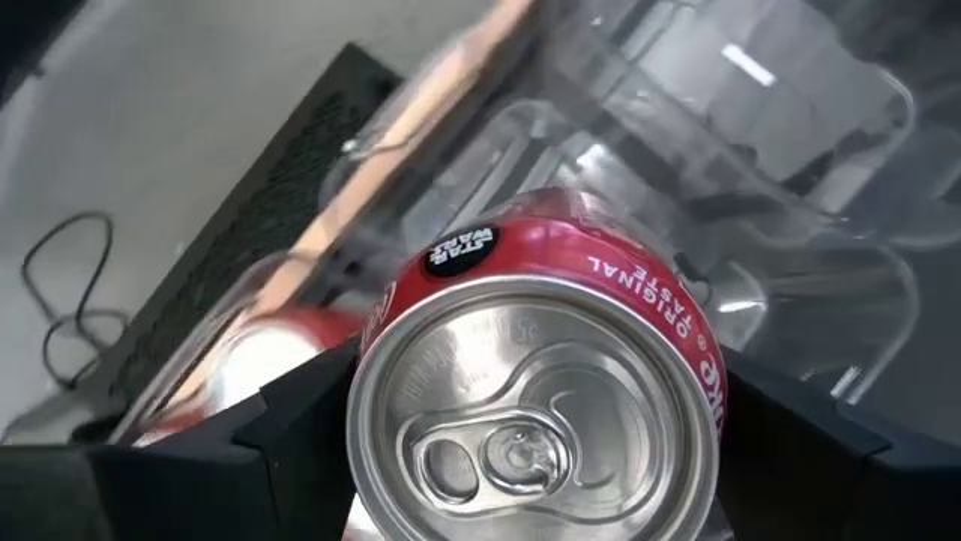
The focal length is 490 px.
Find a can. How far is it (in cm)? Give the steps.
Position in the image: (535, 404)
Opposite edges: (359, 363), (723, 363)
Size in the image = 723 - 359 = 364 px
True size ≈ 6.0 cm
Distance = focal length × true size / size in the image = 490 × 6.0 / 364 = 8.1 cm
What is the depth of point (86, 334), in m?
1.237
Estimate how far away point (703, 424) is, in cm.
7.5
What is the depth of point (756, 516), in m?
0.078
